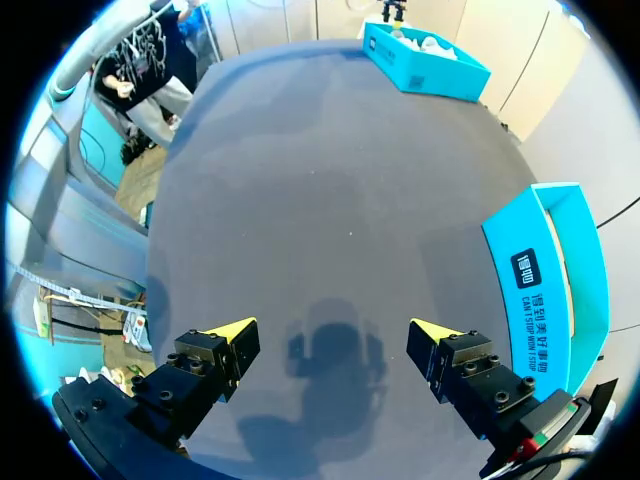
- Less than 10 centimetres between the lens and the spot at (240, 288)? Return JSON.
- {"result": false}
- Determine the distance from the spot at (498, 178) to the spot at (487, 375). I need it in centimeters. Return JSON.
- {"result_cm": 48.9}
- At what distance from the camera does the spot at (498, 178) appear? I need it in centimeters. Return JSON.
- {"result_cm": 35.5}
